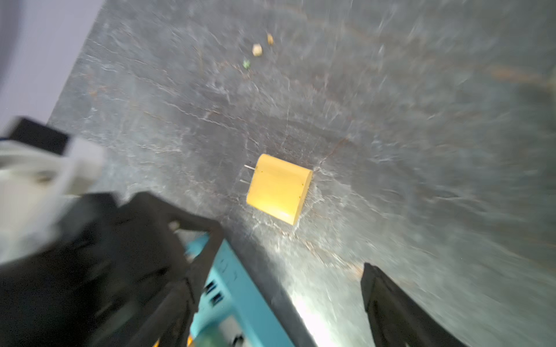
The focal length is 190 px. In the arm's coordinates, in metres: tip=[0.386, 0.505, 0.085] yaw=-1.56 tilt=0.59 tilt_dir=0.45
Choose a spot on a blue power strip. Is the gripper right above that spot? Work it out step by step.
Blue power strip: pixel (232, 297)
Spot straight below the gripper: (302, 241)
Error right in the picture ≈ -0.043 m
Error up in the picture ≈ -0.031 m
Picture right, in the arm's axes = (cos(yaw), sin(yaw)) = (cos(-1.56), sin(-1.56)) = (0.011, -1.000)
Picture up, in the arm's axes = (-sin(yaw), cos(yaw)) = (1.000, 0.011)
Move = error right × picture right + error up × picture up = -0.043 × (0.011, -1.000) + (-0.031) × (1.000, 0.011) = (-0.031, 0.043) m
Target = tip + move = (0.386, 0.505) + (-0.031, 0.043) = (0.355, 0.548) m
Length of the move = √((-0.031)² + 0.043²) = 0.053 m
Lined up (within 0.02 m)? 0.053 ≥ 0.02, so no
